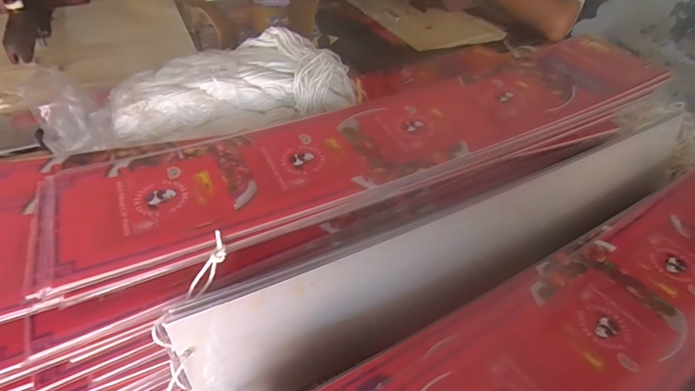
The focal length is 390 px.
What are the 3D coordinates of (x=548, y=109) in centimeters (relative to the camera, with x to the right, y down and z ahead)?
(18.9, -8.0, 36.8)

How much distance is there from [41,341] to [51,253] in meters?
0.053

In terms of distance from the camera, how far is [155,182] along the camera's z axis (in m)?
0.287

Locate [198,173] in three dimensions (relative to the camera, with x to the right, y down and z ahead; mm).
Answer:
(-113, -17, 297)

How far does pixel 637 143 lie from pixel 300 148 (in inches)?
17.34

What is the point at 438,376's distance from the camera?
0.254m

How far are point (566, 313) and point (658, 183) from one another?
0.341m

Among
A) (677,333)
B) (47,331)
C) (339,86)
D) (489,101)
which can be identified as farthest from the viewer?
(339,86)

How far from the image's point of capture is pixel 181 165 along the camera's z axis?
30.3cm

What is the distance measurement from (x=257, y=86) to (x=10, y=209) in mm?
224

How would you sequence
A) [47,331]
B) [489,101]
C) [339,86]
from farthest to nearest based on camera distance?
[339,86] > [489,101] > [47,331]

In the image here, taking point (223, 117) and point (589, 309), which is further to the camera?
point (223, 117)

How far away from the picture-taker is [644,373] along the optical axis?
10.32 inches

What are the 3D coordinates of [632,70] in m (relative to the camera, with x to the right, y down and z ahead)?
(0.294, -0.129, 0.405)

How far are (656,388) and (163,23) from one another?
3.024 feet

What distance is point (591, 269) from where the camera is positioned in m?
0.325

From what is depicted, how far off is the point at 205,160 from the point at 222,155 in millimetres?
14

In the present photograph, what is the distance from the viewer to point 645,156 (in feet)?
1.633

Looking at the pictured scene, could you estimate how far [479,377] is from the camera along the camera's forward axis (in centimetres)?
25.6

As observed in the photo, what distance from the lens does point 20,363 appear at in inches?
8.99

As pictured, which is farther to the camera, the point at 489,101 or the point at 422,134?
the point at 489,101

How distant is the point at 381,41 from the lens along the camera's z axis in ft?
2.529
